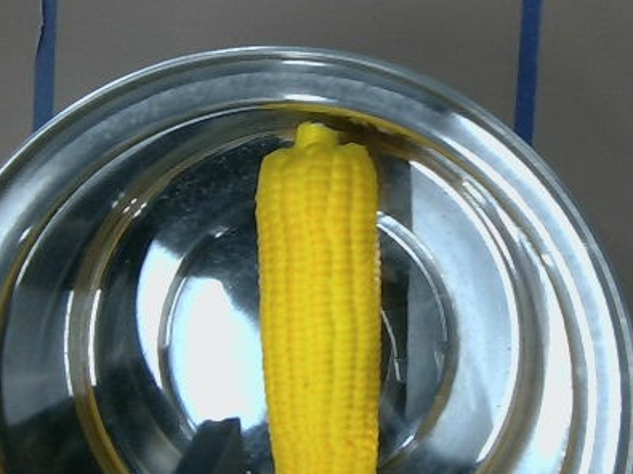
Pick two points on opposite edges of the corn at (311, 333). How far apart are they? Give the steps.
Actual size ~ 4.5 cm
Endpoints: (261, 335), (378, 332)
Apparent size = sqrt((378 - 261)**2 + (335 - 332)**2) = 117 px
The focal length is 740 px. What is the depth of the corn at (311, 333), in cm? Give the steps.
Depth = focal length * actual size / apparent size = 740 * 4.5 / 117 = 28.5 cm
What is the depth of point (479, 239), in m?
0.33
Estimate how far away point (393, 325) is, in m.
0.35
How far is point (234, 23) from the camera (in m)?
0.37
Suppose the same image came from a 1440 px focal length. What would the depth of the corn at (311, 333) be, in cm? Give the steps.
Depth = focal length * actual size / apparent size = 1440 * 4.5 / 117 = 55.4 cm
